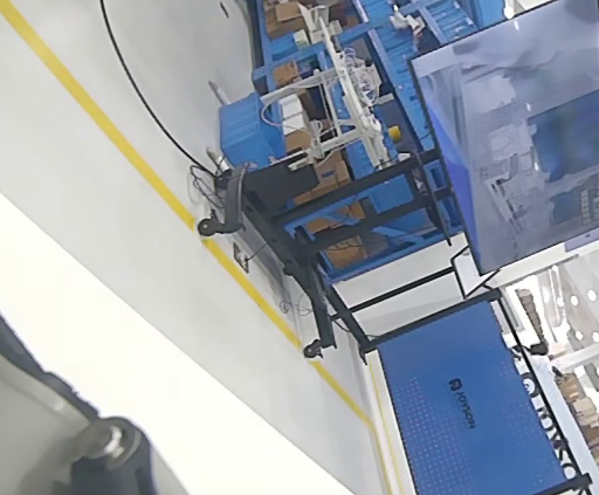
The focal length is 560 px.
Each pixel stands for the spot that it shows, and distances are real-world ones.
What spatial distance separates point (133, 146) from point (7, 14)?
0.555 m

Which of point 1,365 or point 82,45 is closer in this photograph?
point 1,365

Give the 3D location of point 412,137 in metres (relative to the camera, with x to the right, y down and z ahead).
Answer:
(0.596, -0.592, 2.996)

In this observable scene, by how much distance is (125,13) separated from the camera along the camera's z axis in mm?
2671

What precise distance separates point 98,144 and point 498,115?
5.221 ft

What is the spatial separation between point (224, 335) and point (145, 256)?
0.456 meters

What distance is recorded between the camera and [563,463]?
3029 millimetres

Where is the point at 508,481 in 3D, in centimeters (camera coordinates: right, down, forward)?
(121.7, 140.4, 310.8)

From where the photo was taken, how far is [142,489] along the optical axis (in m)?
0.080

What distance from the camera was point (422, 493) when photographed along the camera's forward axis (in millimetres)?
3345

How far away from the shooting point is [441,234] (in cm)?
339.1

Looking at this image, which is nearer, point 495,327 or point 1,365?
point 1,365

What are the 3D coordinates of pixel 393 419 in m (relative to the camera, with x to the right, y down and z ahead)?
(0.631, 1.187, 3.796)

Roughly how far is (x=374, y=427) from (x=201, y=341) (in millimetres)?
2067

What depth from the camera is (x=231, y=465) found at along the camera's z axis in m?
0.572

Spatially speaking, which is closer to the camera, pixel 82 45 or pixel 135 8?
pixel 82 45

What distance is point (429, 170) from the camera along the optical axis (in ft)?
9.071

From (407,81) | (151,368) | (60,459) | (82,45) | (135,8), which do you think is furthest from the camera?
(407,81)

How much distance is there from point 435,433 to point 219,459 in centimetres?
331.3

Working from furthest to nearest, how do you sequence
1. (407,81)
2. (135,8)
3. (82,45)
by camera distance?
(407,81)
(135,8)
(82,45)

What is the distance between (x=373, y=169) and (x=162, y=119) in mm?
956

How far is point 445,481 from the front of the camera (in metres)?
3.319

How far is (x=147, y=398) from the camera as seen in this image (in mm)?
493
